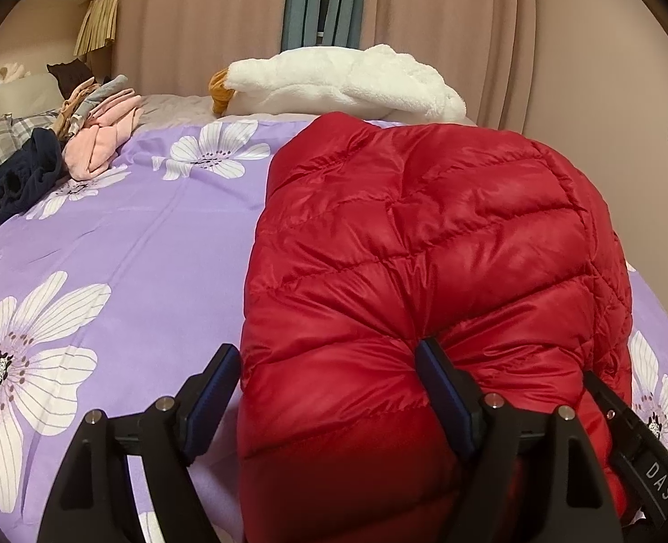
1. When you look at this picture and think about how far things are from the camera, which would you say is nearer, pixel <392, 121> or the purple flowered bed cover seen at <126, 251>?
The purple flowered bed cover seen at <126, 251>
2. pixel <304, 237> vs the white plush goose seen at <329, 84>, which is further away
The white plush goose seen at <329, 84>
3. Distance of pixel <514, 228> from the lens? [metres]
0.095 metres
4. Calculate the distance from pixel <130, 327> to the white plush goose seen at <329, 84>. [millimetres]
516 millimetres
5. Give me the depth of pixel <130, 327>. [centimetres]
14.3 centimetres
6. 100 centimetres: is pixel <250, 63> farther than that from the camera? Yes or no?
No
